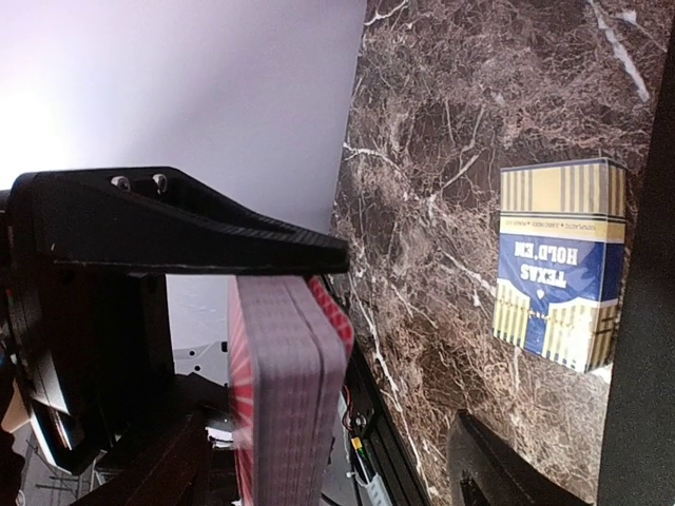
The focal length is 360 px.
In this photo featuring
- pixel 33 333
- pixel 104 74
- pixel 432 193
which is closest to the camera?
pixel 33 333

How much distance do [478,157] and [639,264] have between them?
12.9 centimetres

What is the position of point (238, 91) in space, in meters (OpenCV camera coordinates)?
(-0.117, -0.213, 0.433)

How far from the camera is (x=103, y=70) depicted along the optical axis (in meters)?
0.36

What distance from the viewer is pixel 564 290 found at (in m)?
0.13

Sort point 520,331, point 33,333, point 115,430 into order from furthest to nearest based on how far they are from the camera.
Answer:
point 520,331
point 115,430
point 33,333

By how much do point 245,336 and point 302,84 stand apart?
461 millimetres

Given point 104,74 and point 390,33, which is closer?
point 390,33

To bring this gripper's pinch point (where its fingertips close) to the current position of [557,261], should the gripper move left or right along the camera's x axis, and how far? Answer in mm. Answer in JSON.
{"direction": "right", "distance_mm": 101}

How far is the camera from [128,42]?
35.8 cm

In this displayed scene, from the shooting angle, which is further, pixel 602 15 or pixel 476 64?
pixel 476 64

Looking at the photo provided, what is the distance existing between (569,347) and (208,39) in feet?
1.57

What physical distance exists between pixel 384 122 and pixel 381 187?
0.07 meters

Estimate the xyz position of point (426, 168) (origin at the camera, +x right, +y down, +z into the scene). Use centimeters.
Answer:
(7.9, -6.9, 27.7)

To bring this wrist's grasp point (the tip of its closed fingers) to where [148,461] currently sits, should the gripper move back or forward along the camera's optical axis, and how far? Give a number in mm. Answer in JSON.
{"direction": "back", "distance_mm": 29}

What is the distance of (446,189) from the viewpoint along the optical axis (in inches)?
9.93

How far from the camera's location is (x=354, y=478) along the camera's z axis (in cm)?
40.5

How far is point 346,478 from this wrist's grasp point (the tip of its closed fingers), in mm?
429

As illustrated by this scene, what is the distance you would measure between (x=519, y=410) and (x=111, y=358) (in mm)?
207

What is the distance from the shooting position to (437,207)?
0.27m

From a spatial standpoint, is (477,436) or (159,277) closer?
(477,436)

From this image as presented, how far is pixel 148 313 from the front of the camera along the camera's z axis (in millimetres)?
127

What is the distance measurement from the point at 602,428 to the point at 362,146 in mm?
359

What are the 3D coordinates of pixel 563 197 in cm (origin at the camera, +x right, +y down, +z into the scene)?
(10.3, -2.4, 13.3)

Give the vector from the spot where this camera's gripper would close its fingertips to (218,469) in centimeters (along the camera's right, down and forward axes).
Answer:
(-3.4, 1.5, 0.2)

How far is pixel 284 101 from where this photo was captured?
1.491ft

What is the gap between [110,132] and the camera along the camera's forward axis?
409mm
